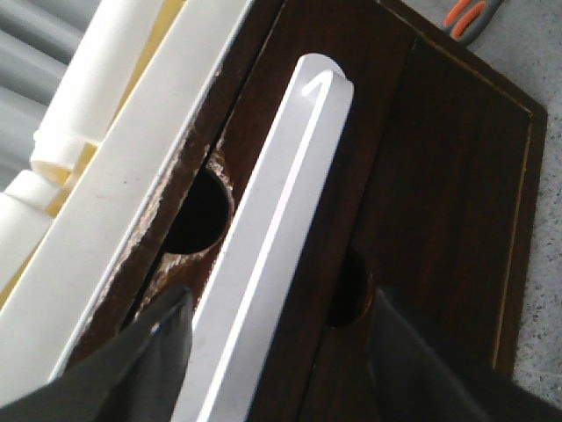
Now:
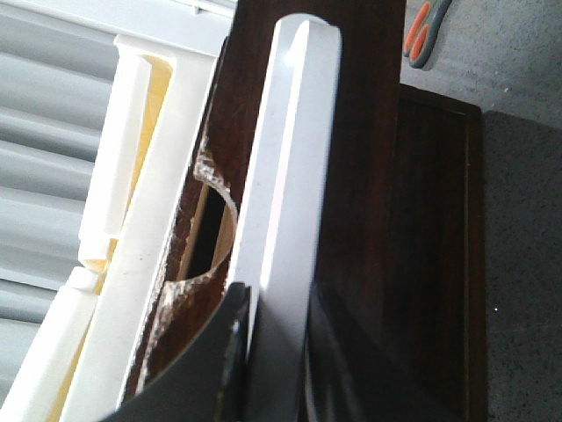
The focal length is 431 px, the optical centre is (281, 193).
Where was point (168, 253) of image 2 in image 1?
[166, 184]
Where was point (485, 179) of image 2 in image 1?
[539, 190]
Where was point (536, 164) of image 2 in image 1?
out of view
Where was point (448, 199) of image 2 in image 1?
[500, 202]
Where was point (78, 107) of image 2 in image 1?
out of view
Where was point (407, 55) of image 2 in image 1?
[444, 31]
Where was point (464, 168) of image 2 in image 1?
[522, 171]
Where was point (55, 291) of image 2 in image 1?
out of view
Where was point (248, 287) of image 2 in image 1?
moved
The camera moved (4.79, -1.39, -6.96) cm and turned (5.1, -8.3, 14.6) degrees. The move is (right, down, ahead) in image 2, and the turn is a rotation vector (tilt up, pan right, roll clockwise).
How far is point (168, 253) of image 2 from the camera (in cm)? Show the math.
Match in image 1: (166, 184)
Lens distortion: small
Corrected for the turn = (166, 184) rotated by (-5.1, 8.3, -14.6) degrees = (236, 243)
Shift in x = 236 - 168 = 68 px
Pixels from centre = 236 - 281 = -45 px
Depth = (focal length × move right - pixels from centre × move ahead) / shift = (431 × 4.79 - (-45) × (-6.96)) / 68 = (2064.49 - 313.2) / 68 = 1751.29 / 68 = 25.8 cm
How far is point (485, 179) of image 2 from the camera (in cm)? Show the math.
Match in image 1: (539, 190)
Lens distortion: small
Corrected for the turn = (539, 190) rotated by (-5.1, 8.3, -14.6) degrees = (625, 150)
Shift in x = 625 - 485 = 140 px
Pixels from centre = 625 - 281 = 344 px
Depth = (focal length × move right - pixels from centre × move ahead) / shift = (431 × 4.79 - 344 × (-6.96)) / 140 = (2064.49 - (-2394.24)) / 140 = 4458.73 / 140 = 31.8 cm
